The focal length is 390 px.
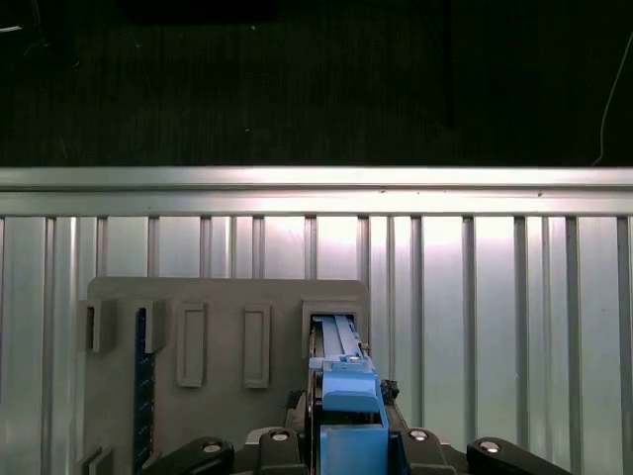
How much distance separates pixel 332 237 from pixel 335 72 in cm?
95.2

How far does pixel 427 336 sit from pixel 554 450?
0.420ft

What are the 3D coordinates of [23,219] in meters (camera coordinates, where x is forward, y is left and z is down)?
(0.293, 0.221, -0.018)

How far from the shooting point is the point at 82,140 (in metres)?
1.110

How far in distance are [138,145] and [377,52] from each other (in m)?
0.730

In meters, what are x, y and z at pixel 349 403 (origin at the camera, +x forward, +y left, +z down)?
(0.123, -0.011, 0.050)

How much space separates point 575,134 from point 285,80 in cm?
85.3

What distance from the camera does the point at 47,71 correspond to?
43.86 inches

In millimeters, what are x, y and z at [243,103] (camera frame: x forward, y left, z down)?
(1112, 203, -397)

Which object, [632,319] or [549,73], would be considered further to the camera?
[549,73]

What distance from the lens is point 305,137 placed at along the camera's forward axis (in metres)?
1.111

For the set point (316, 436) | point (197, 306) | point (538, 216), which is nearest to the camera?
point (316, 436)

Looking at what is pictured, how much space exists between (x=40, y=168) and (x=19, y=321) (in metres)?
0.116

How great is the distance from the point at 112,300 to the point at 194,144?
3.000ft

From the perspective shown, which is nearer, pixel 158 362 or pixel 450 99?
pixel 158 362

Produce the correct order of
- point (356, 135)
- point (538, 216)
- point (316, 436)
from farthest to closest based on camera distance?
1. point (356, 135)
2. point (538, 216)
3. point (316, 436)

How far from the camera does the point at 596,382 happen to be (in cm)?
29.3

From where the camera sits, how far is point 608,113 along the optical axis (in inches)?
44.61

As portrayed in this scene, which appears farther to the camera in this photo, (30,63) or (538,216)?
(30,63)

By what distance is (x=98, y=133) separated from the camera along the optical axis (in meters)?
1.110

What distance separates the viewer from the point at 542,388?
0.293 meters

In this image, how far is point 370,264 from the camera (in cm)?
29.4

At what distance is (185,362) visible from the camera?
0.902 ft
